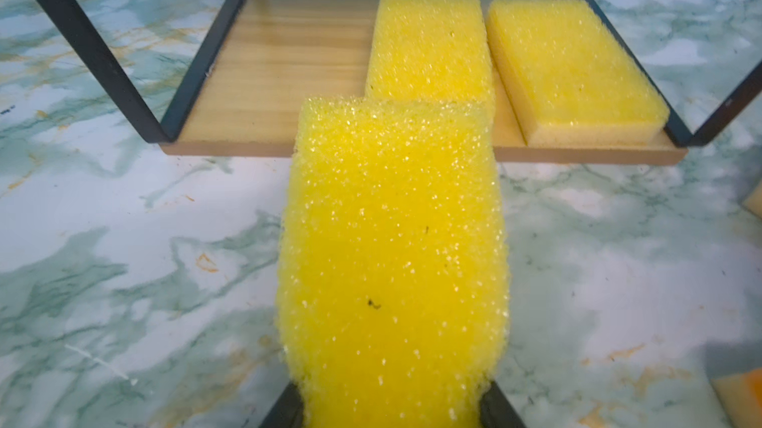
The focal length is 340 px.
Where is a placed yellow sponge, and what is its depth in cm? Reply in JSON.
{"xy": [431, 53], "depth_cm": 19.4}
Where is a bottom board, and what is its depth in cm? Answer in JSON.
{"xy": [297, 47], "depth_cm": 23.3}
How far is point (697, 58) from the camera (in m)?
0.257
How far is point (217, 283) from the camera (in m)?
0.148
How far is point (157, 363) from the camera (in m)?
0.130
